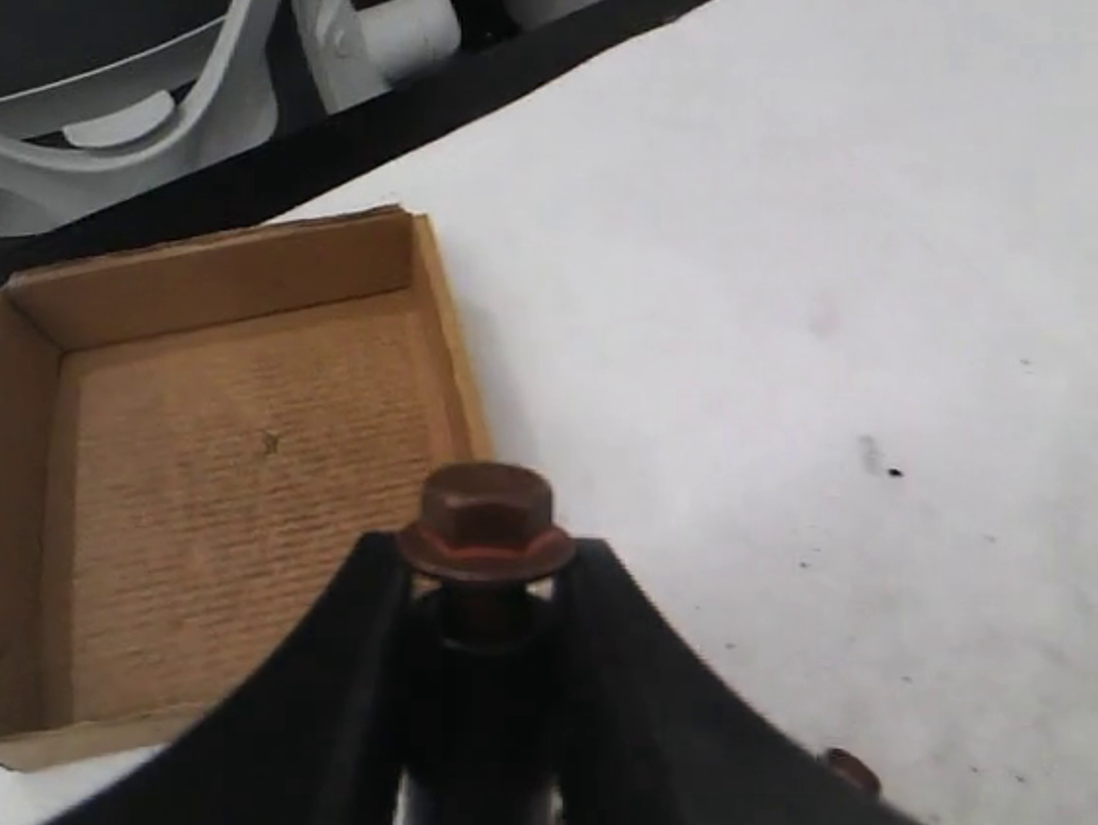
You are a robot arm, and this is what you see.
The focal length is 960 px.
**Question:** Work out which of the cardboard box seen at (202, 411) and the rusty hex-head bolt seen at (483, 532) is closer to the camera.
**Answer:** rusty hex-head bolt

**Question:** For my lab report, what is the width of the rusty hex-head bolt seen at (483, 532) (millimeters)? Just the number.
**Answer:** 16

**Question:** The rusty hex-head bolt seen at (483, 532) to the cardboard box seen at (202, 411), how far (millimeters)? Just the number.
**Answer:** 264

